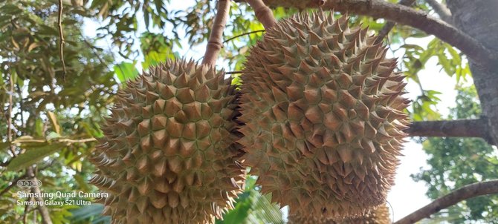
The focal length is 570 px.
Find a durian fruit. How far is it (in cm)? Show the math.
Location: (322, 116)
Endpoints: (305, 14), (337, 217)
Size in the image = sqrt((337 - 305)**2 + (217 - 14)**2) = 206 px
True size ~ 25.3 cm
Distance = focal length * true size / size in the image = 570 * 25.3 / 206 = 70.0 cm
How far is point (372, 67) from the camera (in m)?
0.713
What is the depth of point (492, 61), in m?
0.966
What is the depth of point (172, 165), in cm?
70.3
